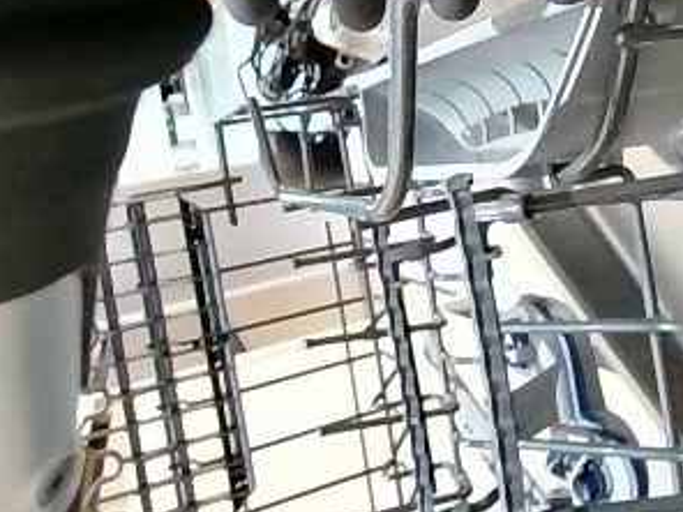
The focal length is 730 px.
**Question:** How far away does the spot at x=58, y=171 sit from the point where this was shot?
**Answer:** About 5.4 cm

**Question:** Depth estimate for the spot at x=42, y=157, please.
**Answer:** About 5.3 cm

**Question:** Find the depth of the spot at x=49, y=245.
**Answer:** About 5.8 cm

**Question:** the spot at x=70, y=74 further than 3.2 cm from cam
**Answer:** Yep

